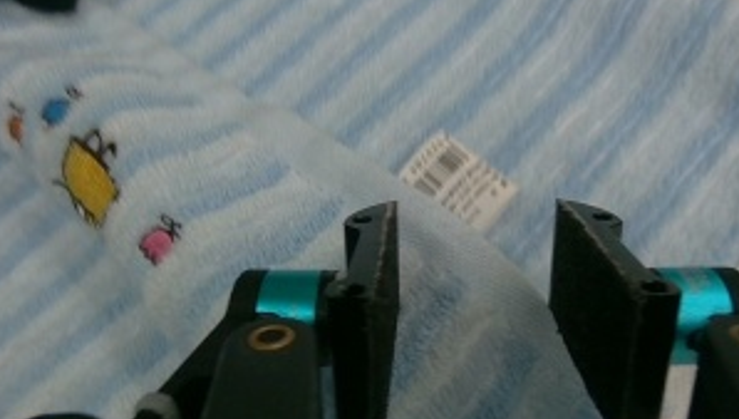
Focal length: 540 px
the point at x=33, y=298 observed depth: 133 mm
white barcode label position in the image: x=462, y=182
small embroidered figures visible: Yes
